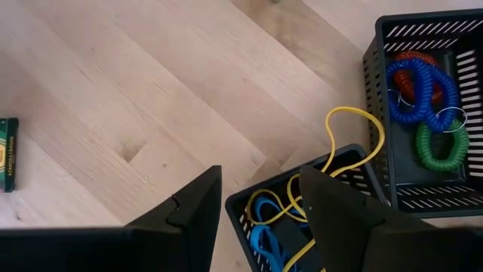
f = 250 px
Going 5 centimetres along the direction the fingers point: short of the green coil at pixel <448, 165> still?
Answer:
yes
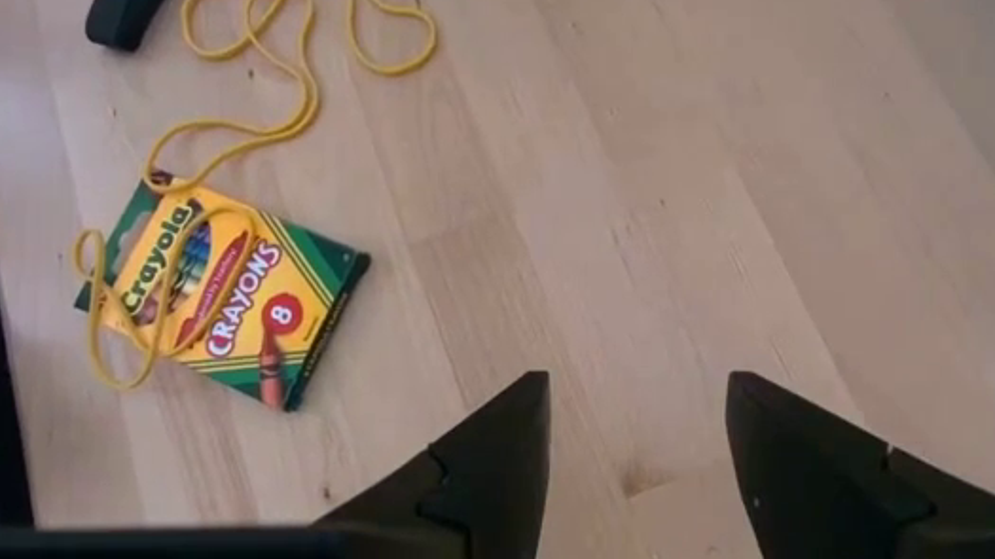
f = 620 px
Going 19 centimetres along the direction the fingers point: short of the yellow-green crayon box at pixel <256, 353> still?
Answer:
no
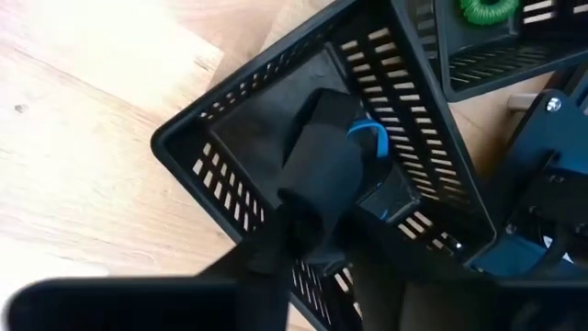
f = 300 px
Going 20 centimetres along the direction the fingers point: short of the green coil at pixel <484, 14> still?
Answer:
no
